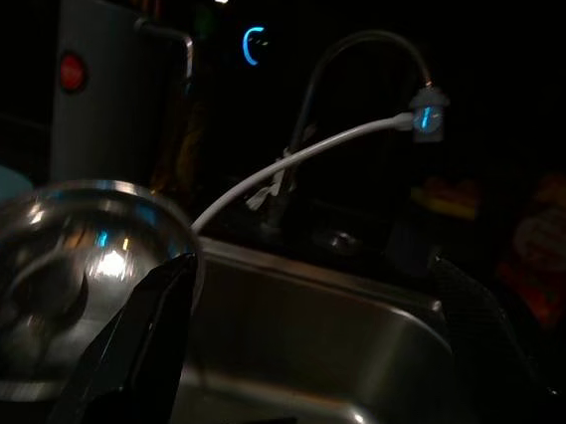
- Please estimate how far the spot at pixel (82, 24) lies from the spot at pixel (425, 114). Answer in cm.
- Roughly 37.6 centimetres
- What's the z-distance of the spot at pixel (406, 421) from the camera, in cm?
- Roughly 48.5 centimetres
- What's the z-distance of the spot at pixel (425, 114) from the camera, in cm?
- Roughly 42.8 centimetres
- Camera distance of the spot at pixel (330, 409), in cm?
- Roughly 54.5 centimetres
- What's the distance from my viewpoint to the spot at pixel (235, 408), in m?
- Roughly 0.524 metres
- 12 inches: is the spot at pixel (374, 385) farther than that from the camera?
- Yes
